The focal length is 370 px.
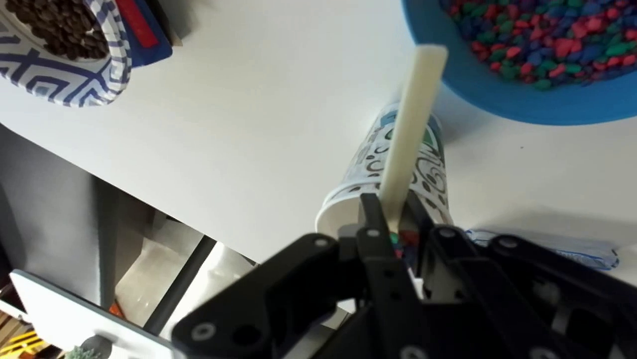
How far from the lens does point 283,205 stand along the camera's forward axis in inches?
17.40

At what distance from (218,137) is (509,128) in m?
0.281

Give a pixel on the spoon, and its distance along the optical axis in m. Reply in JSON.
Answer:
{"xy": [411, 129], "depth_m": 0.141}

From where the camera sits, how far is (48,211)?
1198mm

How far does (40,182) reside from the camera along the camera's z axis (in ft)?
3.569

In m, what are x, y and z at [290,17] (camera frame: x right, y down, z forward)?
(-0.024, -0.125, 0.280)

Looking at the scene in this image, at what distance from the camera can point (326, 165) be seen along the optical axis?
37.5 centimetres

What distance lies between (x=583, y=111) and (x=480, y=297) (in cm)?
17.6

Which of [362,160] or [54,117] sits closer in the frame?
[362,160]

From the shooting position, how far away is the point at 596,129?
0.882 feet

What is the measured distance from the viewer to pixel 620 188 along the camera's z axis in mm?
294

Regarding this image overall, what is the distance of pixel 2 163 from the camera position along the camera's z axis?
42.25 inches

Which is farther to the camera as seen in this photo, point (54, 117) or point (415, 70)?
point (54, 117)

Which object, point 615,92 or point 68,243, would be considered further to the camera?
point 68,243

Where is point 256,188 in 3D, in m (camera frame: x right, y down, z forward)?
(-0.077, 0.009, 0.435)

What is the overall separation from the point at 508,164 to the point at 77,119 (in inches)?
18.69

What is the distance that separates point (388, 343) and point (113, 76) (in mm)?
278

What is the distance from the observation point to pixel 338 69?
298 mm
